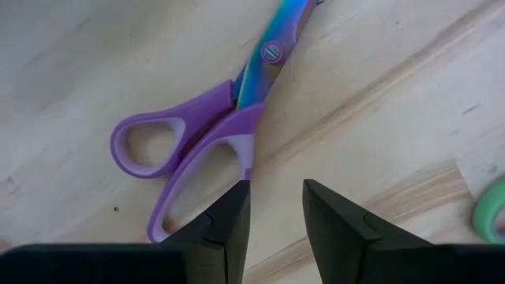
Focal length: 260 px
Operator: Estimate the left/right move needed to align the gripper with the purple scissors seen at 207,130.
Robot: left: 1.3 in
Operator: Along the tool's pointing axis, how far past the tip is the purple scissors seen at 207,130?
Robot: 0.9 in
